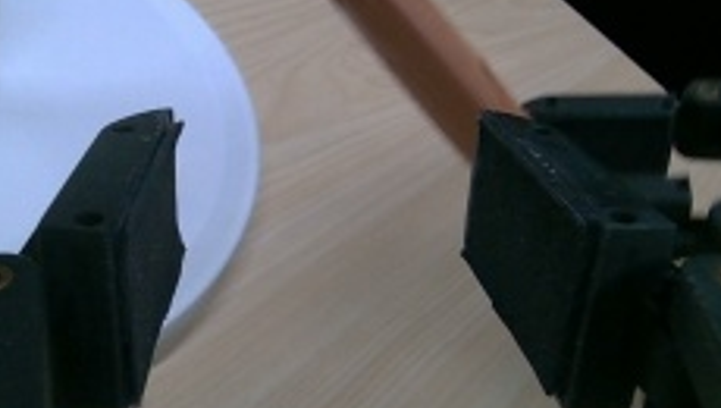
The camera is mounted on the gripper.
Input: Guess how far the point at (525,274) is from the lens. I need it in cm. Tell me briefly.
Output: About 9.4 cm from the camera.
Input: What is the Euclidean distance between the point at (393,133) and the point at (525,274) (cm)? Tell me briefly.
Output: Close to 22.0 cm.
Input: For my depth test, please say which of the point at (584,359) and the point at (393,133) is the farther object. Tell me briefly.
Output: The point at (393,133).
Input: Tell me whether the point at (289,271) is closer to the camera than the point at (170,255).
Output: no
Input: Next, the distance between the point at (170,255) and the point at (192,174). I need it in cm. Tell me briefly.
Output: Around 13.7 cm.
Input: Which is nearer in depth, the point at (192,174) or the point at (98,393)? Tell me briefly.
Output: The point at (98,393), it seems.
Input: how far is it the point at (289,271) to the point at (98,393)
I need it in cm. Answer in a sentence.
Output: That's roughly 16.1 cm.
